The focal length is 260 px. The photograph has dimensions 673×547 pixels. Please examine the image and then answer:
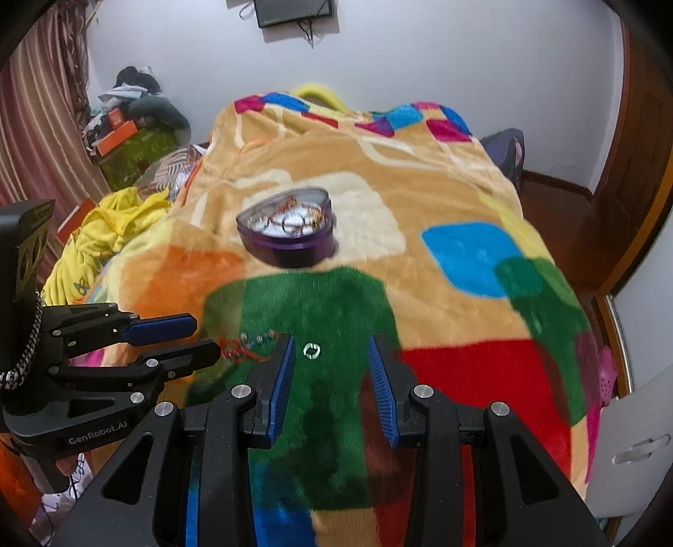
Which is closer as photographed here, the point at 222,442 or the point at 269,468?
the point at 222,442

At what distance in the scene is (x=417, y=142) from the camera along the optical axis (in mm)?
579

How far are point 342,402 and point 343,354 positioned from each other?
1.32 inches

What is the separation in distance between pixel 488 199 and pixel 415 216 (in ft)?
0.372

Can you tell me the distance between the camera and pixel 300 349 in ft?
0.563

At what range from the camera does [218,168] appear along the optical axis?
0.537m

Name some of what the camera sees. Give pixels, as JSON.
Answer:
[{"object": "ring", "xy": [311, 350]}]

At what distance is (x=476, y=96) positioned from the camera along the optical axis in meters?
1.006

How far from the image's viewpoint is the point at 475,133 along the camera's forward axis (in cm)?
119.0

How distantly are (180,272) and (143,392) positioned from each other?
0.150 m

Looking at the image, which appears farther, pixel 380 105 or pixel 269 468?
pixel 380 105

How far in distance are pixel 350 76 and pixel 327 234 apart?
137.5 cm

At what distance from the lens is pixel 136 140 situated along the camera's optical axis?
1.106 meters

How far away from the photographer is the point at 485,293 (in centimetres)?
18.0

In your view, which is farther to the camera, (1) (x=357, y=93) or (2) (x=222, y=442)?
(1) (x=357, y=93)

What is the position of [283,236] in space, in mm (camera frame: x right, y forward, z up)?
(-37, 212, 35)

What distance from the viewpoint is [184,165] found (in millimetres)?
905

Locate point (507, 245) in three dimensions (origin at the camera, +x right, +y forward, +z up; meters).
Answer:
(0.183, 0.217, 0.034)
